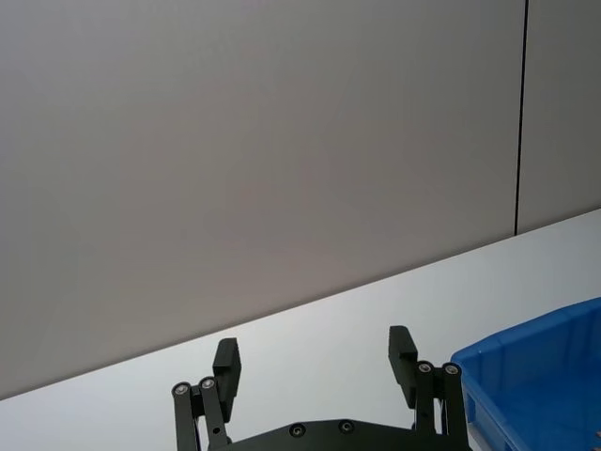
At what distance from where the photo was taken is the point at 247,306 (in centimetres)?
53.5

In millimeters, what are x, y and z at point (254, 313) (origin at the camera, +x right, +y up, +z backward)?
(-71, -136, -542)

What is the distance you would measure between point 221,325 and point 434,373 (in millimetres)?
432

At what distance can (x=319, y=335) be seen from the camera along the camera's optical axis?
485 millimetres

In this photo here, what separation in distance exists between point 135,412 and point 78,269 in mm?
188

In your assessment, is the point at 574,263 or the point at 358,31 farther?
the point at 574,263

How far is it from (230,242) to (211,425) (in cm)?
35.5

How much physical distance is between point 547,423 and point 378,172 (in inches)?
12.52

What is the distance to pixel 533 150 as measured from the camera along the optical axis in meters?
0.530

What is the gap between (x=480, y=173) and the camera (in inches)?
20.75

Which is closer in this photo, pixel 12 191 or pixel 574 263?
pixel 12 191

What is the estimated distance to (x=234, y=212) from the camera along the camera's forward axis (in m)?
0.471

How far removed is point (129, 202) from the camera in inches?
17.17

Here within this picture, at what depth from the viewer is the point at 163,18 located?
0.367 m

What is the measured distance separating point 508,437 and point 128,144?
0.444 m

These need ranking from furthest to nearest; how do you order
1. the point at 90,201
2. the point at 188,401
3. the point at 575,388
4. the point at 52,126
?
the point at 90,201 → the point at 52,126 → the point at 575,388 → the point at 188,401

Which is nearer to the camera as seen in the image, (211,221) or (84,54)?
(84,54)

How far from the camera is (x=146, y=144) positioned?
413 millimetres

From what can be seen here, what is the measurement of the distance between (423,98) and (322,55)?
14.0cm

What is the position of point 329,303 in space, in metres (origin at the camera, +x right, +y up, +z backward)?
(0.039, -0.119, -0.533)

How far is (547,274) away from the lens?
49.2cm

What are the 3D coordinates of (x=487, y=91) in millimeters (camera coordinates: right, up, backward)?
(241, 167, -477)

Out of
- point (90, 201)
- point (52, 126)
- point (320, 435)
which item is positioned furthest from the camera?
point (90, 201)
